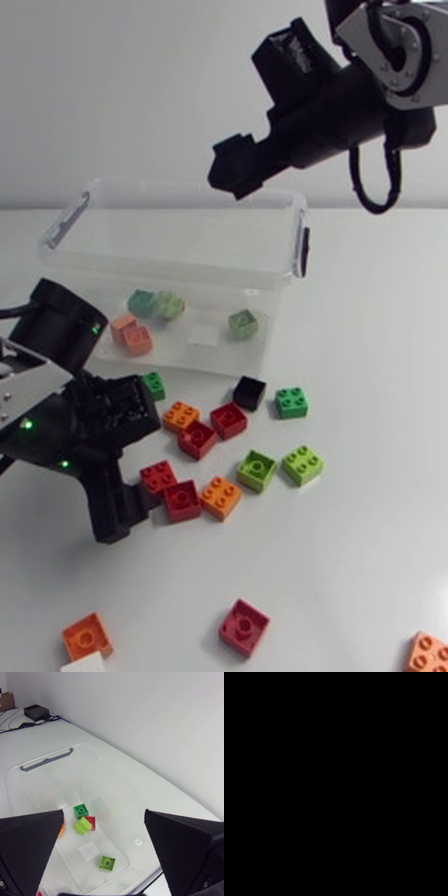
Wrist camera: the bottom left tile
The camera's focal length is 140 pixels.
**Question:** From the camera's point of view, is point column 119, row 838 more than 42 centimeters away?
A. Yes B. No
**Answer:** B

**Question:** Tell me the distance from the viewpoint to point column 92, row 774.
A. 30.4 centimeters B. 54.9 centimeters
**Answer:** A

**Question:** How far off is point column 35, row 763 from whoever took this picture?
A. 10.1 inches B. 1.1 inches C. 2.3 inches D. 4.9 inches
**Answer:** A

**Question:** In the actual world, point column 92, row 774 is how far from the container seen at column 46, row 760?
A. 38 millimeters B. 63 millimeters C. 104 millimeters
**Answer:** C

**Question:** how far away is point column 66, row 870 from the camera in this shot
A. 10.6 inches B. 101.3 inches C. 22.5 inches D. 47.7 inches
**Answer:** A

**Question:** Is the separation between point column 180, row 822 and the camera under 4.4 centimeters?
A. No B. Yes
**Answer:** A

